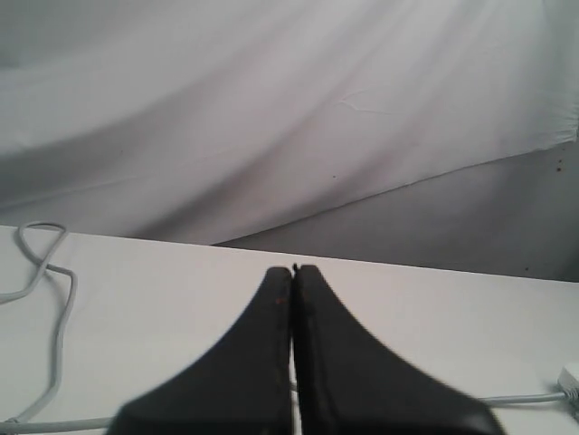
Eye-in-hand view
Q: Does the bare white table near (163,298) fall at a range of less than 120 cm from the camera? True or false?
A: true
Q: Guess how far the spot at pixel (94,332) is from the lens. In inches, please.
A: ~18.5 in
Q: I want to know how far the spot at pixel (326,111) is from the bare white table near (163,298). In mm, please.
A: ~530 mm
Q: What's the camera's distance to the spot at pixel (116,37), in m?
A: ~0.768 m
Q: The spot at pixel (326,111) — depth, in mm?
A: ~915 mm
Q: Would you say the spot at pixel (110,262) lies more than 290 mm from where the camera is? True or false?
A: true
